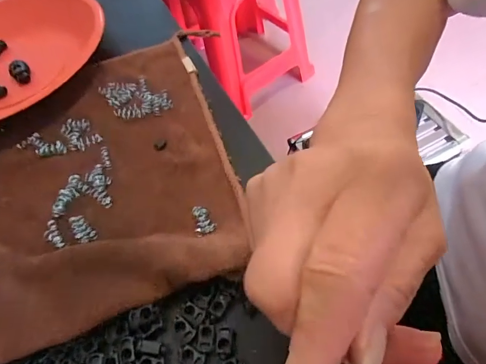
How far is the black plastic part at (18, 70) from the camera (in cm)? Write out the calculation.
Edges: (20, 60), (20, 84)
Actual span ≈ 2.3 cm
Span in pixels = 84 - 60 = 24 px
Focal length ≈ 370 px
Distance = focal length · actual span / span in pixels = 370 · 2.3 / 24 = 35.5 cm
